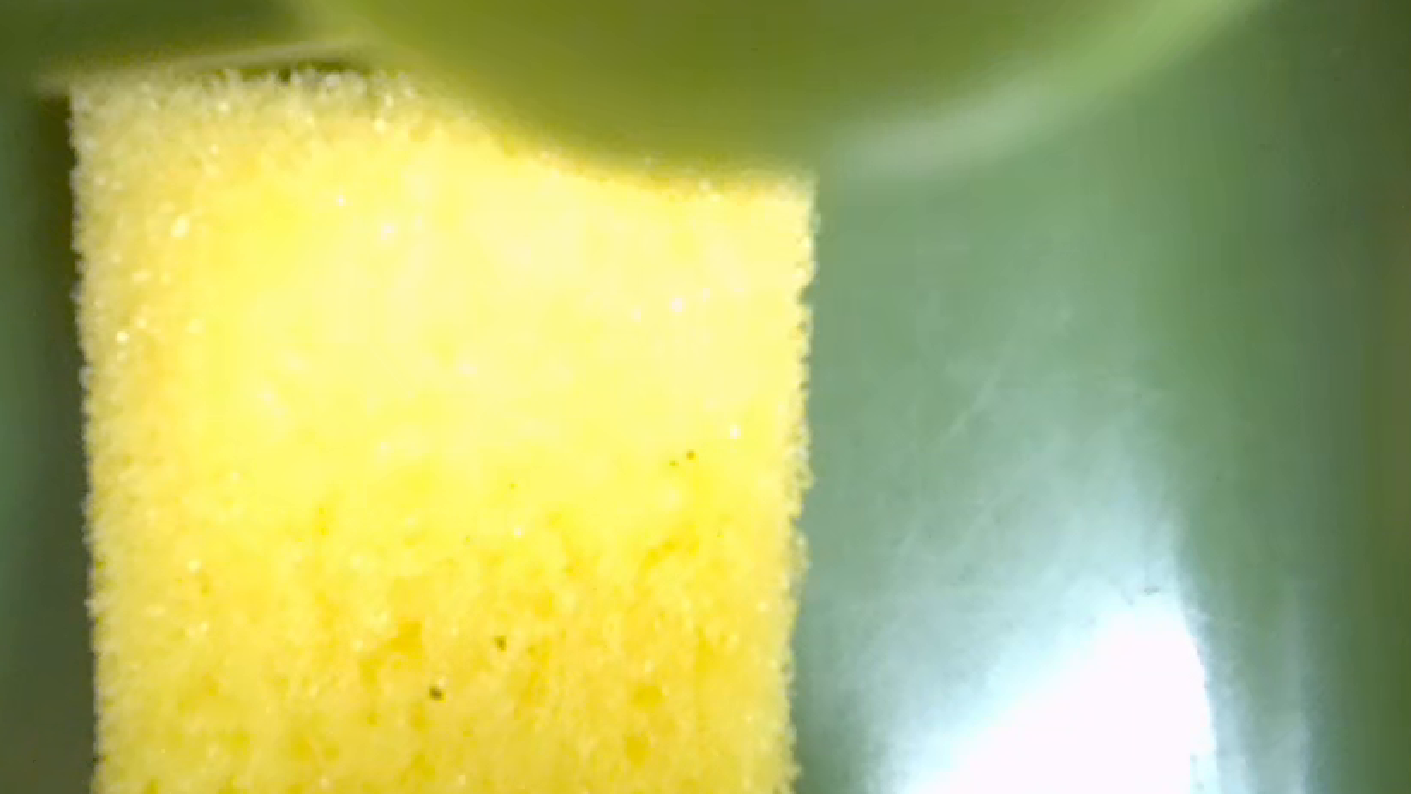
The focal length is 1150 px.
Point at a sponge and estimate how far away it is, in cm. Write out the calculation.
Location: (434, 712)
Endpoints: (96, 718), (790, 732)
Size in pixels = √((790 - 96)² + (732 - 718)²) = 694 px
Physical size ≈ 6.2 cm
Distance = focal length × physical size / size in pixels = 1150 × 6.2 / 694 = 10.3 cm
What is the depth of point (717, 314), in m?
0.101
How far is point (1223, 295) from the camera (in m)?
0.128
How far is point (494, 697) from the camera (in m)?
0.102
